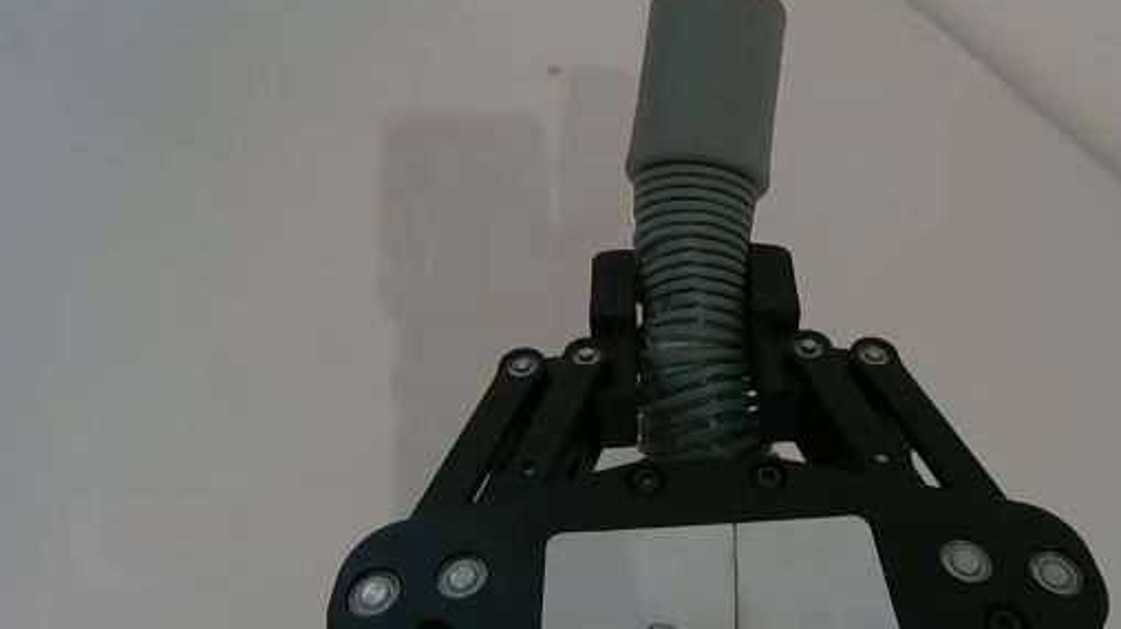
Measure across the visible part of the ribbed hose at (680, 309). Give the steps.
Physical size ≈ 1.8 cm
Edge pixels: (644, 311), (743, 308)
Size in pixels = √((743 - 644)² + (311 - 308)²) = 99 px
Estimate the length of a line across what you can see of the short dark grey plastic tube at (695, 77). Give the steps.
Physical size ≈ 2.6 cm
Edge pixels: (642, 71), (778, 88)
Size in pixels = √((778 - 642)² + (88 - 71)²) = 137 px
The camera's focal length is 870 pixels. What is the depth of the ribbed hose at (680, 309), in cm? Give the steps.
Depth = focal length · physical size / size in pixels = 870 · 1.8 / 99 = 15.8 cm
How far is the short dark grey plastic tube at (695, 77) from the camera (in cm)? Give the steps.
Depth = focal length · physical size / size in pixels = 870 · 2.6 / 137 = 16.5 cm
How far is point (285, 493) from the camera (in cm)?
21.7
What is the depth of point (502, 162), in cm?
28.3
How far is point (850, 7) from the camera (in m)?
0.367
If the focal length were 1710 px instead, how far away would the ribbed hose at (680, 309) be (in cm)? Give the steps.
Depth = focal length · physical size / size in pixels = 1710 · 1.8 / 99 = 31.1 cm
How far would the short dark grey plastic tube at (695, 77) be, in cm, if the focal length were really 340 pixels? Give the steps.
Depth = focal length · physical size / size in pixels = 340 · 2.6 / 137 = 6.5 cm
